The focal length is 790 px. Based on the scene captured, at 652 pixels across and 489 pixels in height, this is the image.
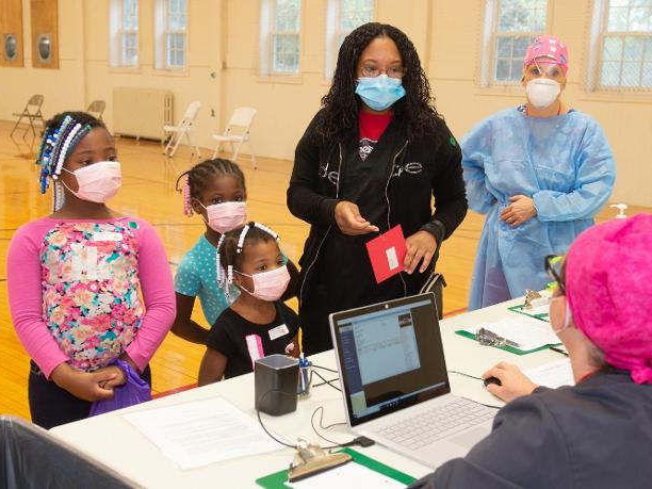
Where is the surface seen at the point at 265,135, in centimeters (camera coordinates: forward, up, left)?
(1349, 184, 102)

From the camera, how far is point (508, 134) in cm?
325

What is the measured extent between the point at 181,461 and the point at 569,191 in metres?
2.11

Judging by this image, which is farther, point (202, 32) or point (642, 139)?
point (202, 32)

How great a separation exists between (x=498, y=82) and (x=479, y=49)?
490mm

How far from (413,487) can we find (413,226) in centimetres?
146

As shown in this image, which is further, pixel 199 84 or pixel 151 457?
pixel 199 84

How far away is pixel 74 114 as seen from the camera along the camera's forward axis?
93.1 inches

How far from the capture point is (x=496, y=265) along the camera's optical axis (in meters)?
3.33

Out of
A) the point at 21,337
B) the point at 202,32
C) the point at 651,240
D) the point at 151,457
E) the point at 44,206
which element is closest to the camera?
the point at 651,240

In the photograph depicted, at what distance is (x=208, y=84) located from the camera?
1400cm

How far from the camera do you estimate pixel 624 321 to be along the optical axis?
1082 millimetres

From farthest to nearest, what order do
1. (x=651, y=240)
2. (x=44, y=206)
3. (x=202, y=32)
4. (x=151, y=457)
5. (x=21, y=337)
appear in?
1. (x=202, y=32)
2. (x=44, y=206)
3. (x=21, y=337)
4. (x=151, y=457)
5. (x=651, y=240)

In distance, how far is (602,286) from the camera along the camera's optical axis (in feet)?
3.59

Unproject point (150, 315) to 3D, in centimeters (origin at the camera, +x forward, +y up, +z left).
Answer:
(240, -22, 53)

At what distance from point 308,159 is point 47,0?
52.4ft

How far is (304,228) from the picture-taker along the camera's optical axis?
7.79m

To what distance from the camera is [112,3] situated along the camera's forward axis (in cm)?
1561

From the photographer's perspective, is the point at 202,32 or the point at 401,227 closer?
the point at 401,227

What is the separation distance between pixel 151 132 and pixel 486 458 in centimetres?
1452

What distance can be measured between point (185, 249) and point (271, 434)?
490 cm

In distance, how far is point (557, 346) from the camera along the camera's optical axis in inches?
100

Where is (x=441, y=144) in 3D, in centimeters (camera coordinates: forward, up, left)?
(262, 33, -38)
